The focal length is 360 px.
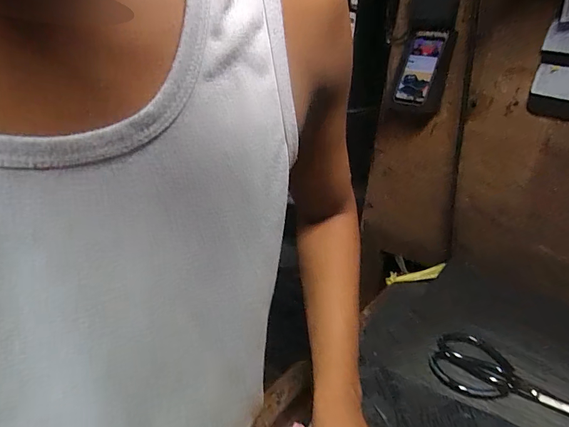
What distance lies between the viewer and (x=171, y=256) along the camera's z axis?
0.21 metres

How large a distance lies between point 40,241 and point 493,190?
0.93m

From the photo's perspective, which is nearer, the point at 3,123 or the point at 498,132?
the point at 3,123

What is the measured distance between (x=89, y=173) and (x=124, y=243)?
38 mm

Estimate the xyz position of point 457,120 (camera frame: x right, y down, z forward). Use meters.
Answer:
(0.407, -0.217, 0.811)

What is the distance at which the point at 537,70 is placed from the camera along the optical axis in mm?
709

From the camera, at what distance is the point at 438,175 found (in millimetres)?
883

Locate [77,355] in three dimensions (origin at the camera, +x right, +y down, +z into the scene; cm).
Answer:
(-10.6, 7.4, 19.6)

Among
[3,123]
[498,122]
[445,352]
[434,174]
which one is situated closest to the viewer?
[3,123]

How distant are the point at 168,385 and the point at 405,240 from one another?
83.8 centimetres

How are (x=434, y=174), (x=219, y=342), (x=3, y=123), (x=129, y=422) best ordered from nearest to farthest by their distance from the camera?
(x=3, y=123) < (x=129, y=422) < (x=219, y=342) < (x=434, y=174)

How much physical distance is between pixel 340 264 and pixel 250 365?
17.5 centimetres

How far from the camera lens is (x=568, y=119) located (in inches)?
27.34

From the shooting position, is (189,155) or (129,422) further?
(129,422)

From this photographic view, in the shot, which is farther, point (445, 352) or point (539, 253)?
point (539, 253)

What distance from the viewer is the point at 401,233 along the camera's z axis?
98.2cm

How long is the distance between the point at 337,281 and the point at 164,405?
0.771 ft

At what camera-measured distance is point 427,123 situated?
35.26 inches

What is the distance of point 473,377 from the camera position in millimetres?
444

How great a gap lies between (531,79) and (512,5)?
0.15 metres

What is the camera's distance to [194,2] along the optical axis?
0.18 m

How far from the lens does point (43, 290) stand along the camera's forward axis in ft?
0.58

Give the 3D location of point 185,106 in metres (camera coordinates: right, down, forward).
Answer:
(-0.049, -0.054, 0.186)
